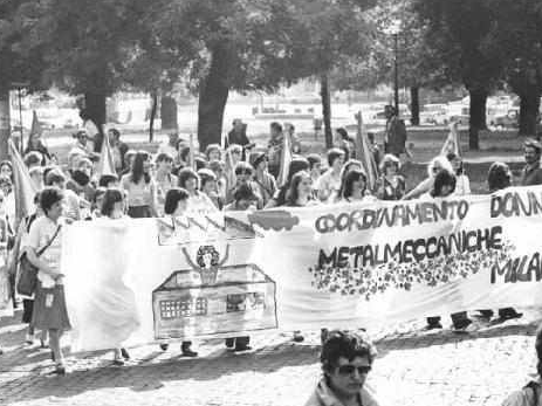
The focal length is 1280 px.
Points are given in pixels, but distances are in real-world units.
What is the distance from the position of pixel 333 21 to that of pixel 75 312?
21079 millimetres

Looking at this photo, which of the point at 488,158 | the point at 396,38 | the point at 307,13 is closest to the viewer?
the point at 307,13

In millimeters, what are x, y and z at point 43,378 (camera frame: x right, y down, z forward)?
(-1921, 1485, 10906)

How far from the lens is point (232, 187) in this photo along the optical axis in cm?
1635

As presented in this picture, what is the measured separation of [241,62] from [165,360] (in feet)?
75.7

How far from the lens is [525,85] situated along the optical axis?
47.9 m

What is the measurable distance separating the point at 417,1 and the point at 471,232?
77.6ft

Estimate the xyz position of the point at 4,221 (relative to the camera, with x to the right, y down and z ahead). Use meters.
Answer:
(-2.53, 0.18, 12.23)

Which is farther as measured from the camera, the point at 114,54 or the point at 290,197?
the point at 114,54

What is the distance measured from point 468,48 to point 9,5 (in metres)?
12.6

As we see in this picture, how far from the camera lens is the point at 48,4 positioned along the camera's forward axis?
106 ft

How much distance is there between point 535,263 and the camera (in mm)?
12574

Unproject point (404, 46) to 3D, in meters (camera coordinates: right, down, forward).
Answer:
(6.04, -7.10, 58.03)

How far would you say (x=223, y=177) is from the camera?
1702 cm

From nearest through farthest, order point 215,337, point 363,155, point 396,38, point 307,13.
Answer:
point 215,337 < point 363,155 < point 307,13 < point 396,38

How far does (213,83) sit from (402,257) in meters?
23.0

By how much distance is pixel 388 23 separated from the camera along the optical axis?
152 ft

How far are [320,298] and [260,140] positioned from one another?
42649 mm

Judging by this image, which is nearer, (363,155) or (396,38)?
(363,155)

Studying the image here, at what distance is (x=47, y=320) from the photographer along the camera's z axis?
433 inches

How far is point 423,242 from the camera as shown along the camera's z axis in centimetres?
1217

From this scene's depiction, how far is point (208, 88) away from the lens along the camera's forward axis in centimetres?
3488

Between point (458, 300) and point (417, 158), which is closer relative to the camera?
point (458, 300)
